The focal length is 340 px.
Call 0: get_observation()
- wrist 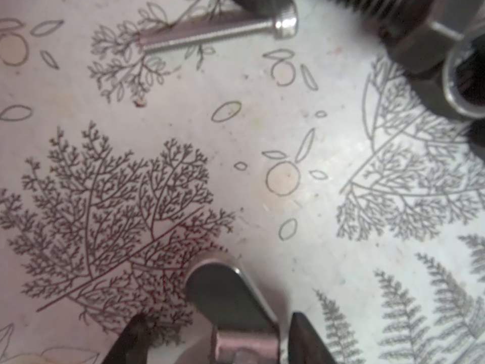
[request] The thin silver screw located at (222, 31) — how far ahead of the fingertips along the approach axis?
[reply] 15 millimetres forward.
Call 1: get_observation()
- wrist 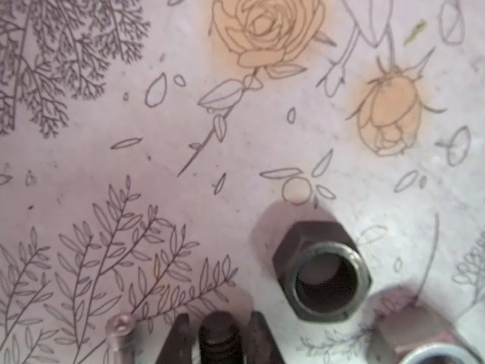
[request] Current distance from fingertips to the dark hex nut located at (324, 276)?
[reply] Around 31 millimetres, I'd say.
